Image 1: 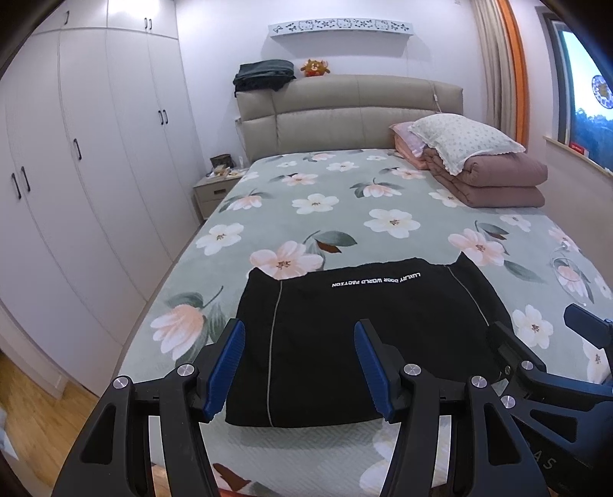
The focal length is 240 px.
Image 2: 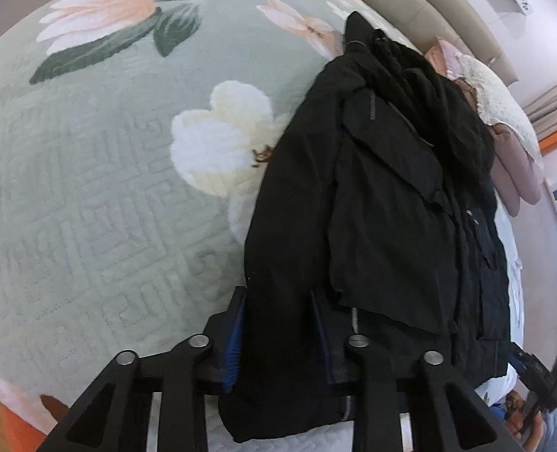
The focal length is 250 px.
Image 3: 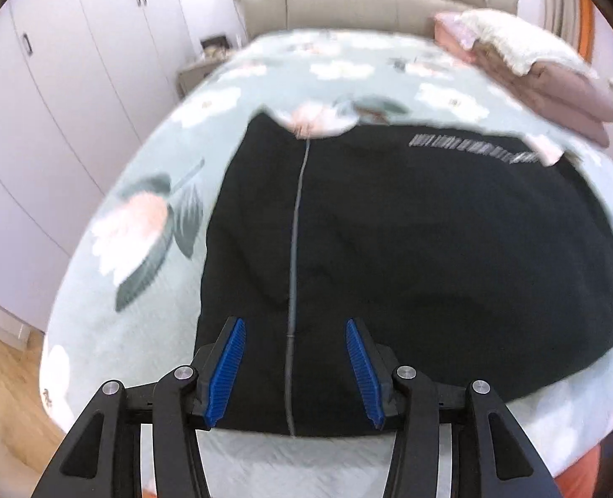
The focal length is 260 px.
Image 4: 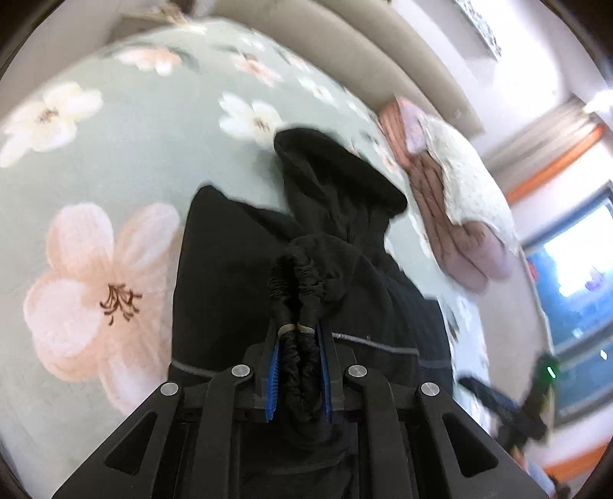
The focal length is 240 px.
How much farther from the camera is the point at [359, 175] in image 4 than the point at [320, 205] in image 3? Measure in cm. 18.7
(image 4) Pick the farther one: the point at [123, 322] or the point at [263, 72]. point at [263, 72]
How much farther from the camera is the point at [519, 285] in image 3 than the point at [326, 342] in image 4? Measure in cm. 3.8
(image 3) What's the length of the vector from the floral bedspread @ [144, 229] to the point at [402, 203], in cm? 33.0
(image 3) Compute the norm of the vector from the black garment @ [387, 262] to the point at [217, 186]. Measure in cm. 27.6
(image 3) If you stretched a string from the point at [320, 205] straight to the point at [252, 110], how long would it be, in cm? 41.4
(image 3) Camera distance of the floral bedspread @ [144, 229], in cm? 31.5
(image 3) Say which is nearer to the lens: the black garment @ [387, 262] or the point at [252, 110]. black garment @ [387, 262]
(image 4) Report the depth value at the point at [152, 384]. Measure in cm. 14.1
